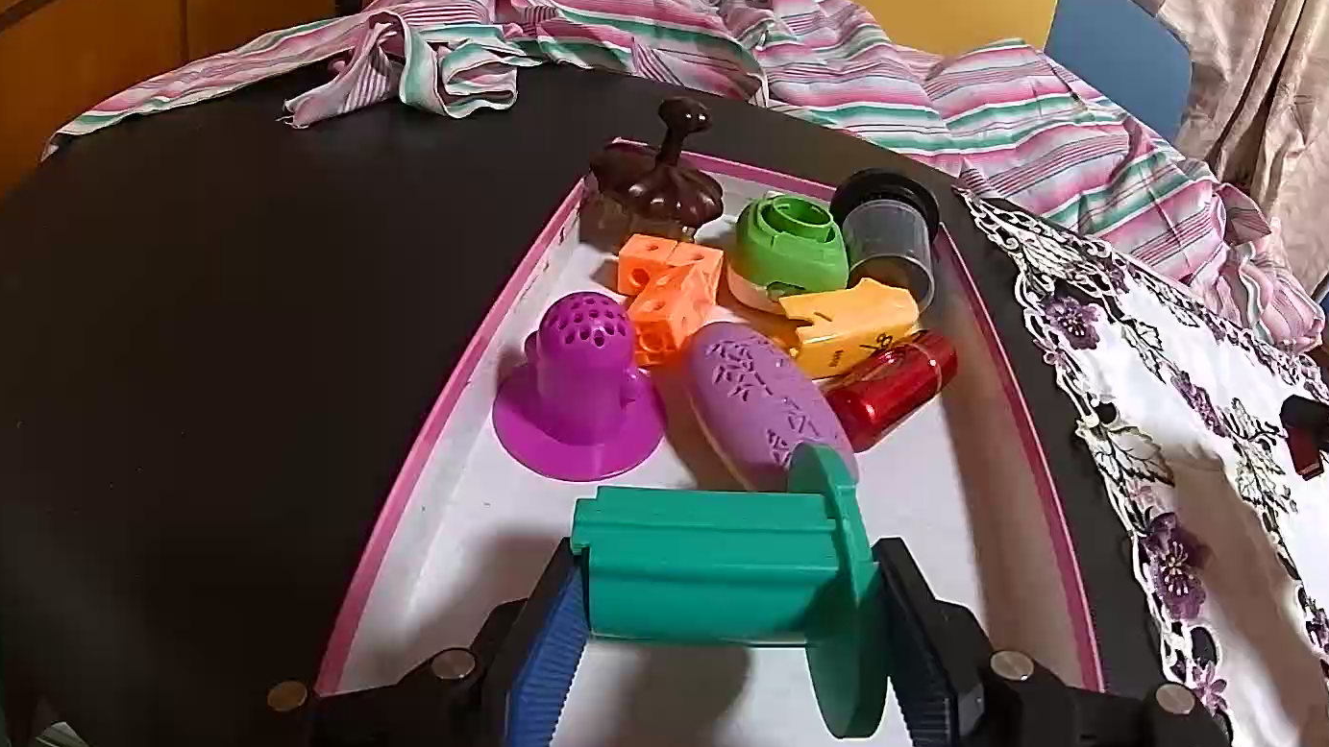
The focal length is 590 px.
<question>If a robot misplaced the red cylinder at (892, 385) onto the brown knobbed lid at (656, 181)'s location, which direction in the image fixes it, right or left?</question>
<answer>Right.</answer>
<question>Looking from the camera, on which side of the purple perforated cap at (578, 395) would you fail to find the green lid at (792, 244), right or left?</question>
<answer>Left.</answer>
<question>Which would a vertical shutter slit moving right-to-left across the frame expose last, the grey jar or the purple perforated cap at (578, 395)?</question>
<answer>The purple perforated cap.</answer>
